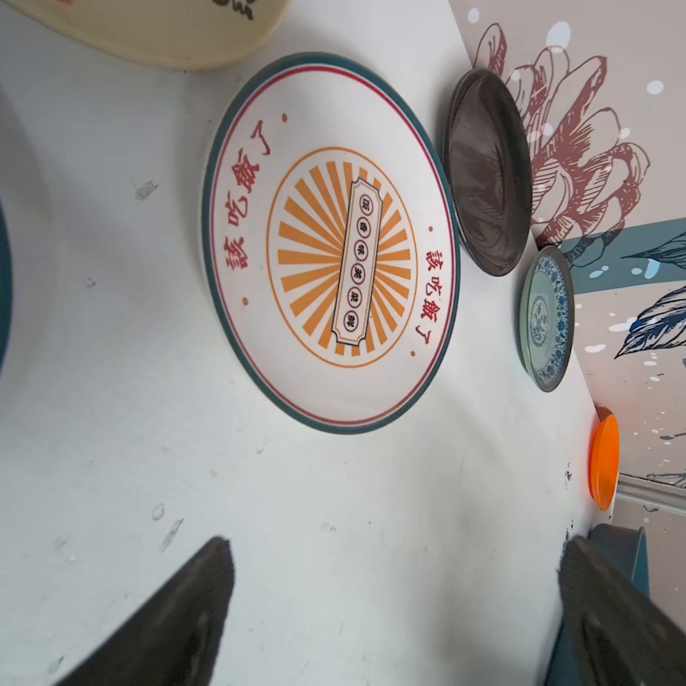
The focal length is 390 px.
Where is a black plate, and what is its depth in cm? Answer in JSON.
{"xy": [485, 148], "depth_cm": 32.1}
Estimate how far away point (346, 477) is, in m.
0.225
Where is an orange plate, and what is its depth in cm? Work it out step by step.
Location: (607, 437)
Edges: (602, 510), (605, 418)
Span in pixels = sqrt((605 - 602)^2 + (510 - 418)^2) = 92 px
Actual span ≈ 14.6 cm
Distance from the camera = focal length * actual span / span in pixels = 390 * 14.6 / 92 = 61.9 cm
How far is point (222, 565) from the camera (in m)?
0.090
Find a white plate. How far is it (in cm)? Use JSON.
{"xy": [318, 127], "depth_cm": 19.3}
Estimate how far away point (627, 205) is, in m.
0.383
